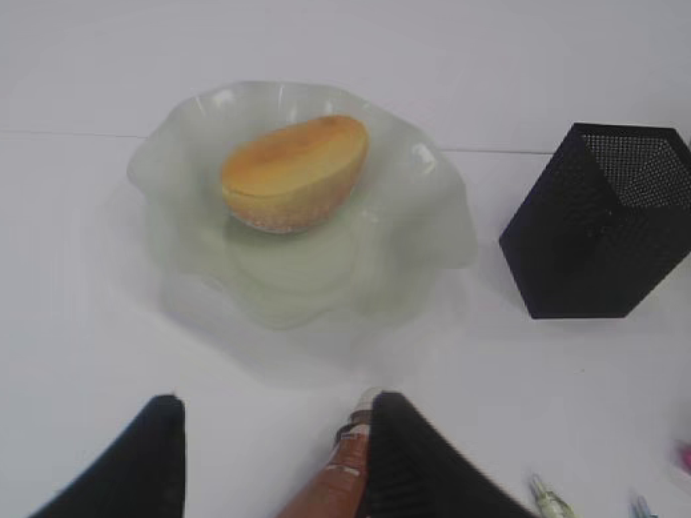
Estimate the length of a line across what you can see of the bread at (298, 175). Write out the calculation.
Actual span ~ 6.4 cm
Edges: (281, 130), (317, 221)
Span in the image = sqrt((317 - 281)**2 + (221 - 130)**2) = 98 px
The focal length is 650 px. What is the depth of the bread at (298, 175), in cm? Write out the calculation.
Depth = focal length * actual span / span in the image = 650 * 6.4 / 98 = 42.4 cm
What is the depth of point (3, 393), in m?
0.355
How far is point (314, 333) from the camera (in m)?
0.407
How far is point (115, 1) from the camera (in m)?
0.610
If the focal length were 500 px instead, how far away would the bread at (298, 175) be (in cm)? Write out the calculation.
Depth = focal length * actual span / span in the image = 500 * 6.4 / 98 = 32.7 cm
